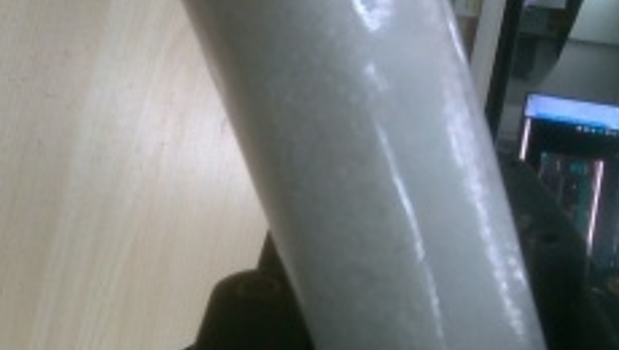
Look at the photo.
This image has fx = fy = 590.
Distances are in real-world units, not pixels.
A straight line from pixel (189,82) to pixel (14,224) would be 14.0 cm long.
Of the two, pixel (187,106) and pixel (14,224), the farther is pixel (187,106).
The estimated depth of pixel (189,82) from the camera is 35.1 cm.
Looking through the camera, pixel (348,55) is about 5.9 cm away.
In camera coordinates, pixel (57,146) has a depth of 25.6 cm.
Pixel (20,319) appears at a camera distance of 25.5 cm.
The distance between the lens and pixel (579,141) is 369.5 cm.
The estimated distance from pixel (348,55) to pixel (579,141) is 404.9 cm.
